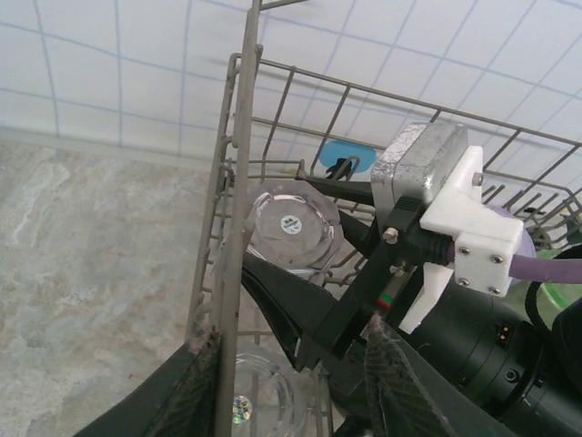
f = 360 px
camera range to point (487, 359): 15.5cm
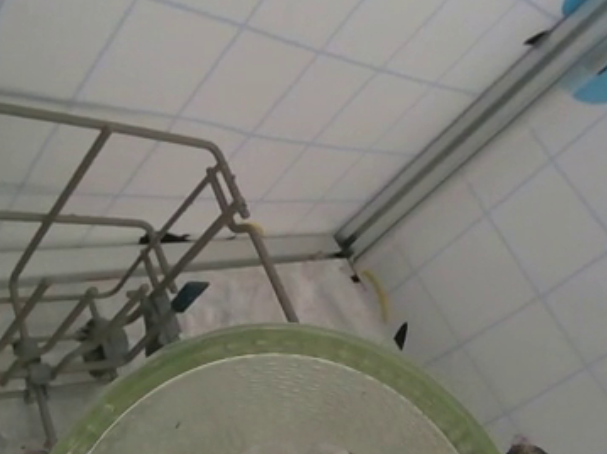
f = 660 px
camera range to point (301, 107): 48.3cm
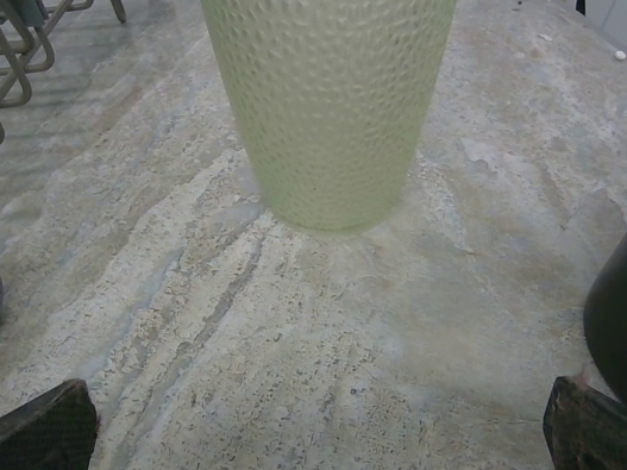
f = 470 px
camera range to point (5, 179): 21.4cm
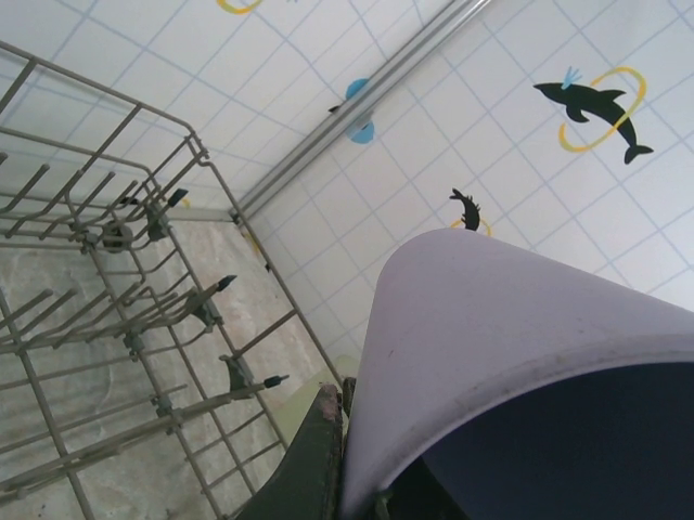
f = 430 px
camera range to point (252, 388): 38.2cm
